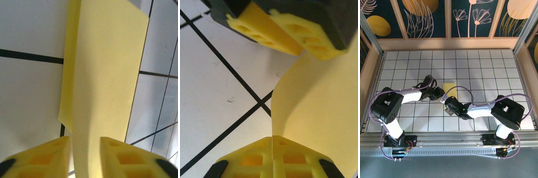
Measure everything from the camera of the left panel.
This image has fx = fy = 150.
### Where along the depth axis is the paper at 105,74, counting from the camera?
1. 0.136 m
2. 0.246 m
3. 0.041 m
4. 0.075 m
1.

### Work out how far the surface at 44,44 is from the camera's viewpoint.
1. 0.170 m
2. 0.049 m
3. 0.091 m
3.

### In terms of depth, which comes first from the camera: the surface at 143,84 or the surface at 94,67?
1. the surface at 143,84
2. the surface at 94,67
2.

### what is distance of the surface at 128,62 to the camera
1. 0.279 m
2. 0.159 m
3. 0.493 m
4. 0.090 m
2.

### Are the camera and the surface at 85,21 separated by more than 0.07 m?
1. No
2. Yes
2.

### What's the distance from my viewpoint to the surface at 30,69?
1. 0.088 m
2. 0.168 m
1.

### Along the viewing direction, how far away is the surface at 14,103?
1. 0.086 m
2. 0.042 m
1.

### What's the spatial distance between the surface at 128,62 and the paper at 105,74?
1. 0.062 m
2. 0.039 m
2.

